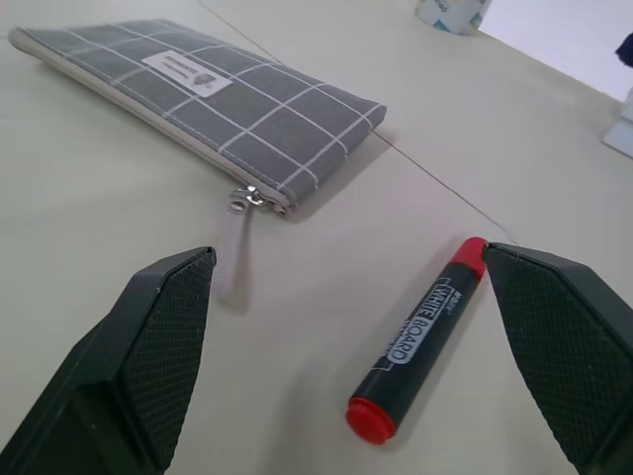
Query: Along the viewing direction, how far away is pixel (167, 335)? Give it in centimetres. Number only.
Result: 7.0
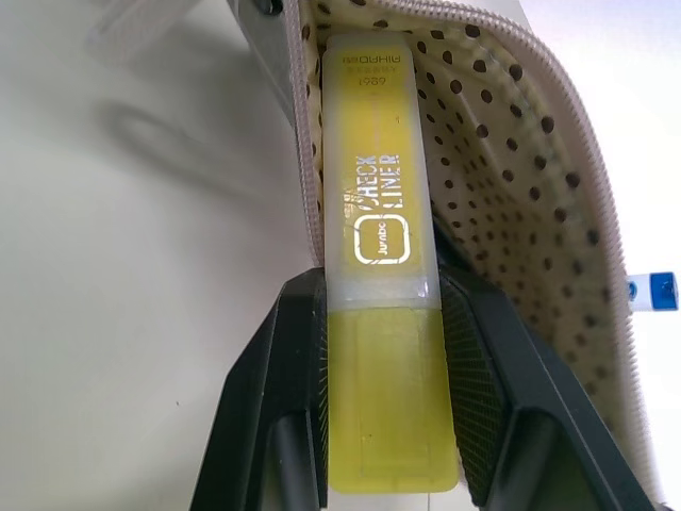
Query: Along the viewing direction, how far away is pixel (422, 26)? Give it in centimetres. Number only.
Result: 10.0
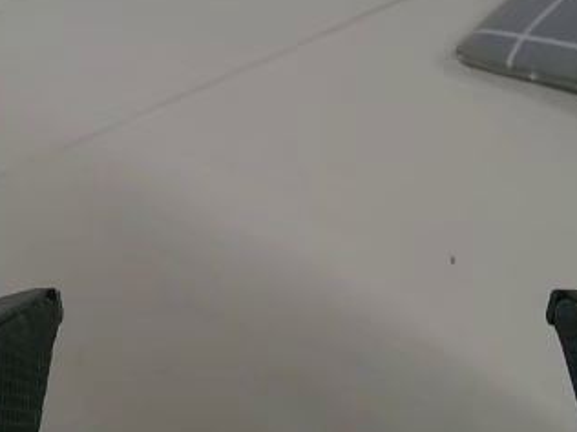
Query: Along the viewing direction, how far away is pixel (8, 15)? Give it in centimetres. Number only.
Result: 43.4
